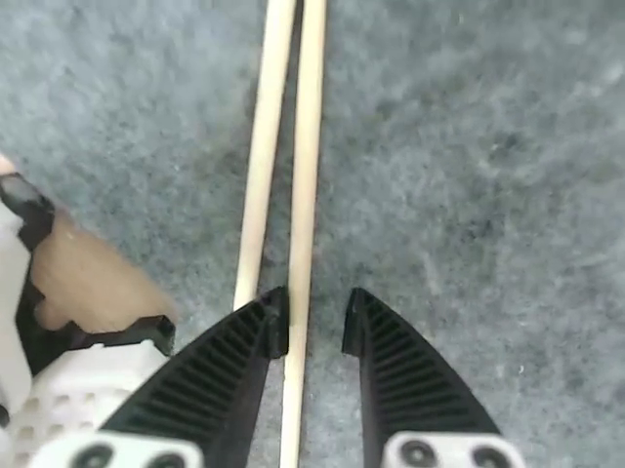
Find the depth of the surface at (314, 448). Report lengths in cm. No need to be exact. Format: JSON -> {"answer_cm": 14}
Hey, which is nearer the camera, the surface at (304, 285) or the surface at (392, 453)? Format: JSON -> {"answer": "surface at (392, 453)"}
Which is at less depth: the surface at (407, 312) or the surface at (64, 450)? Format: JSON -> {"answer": "surface at (64, 450)"}
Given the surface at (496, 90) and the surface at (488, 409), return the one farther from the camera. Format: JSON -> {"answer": "surface at (488, 409)"}
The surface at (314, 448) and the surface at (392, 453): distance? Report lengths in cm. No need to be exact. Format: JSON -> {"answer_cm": 8}
